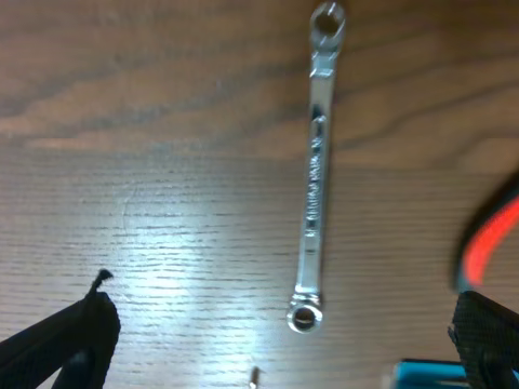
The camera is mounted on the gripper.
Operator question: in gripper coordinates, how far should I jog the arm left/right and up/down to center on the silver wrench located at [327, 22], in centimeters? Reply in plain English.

The alignment correction needed for the silver wrench located at [327, 22] in the end effector's frame is 1.9 centimeters to the right and 7.6 centimeters up.

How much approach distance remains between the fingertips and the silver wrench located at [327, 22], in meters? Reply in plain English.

The fingertips would draw level with the silver wrench located at [327, 22] after a forward move of 0.102 meters.

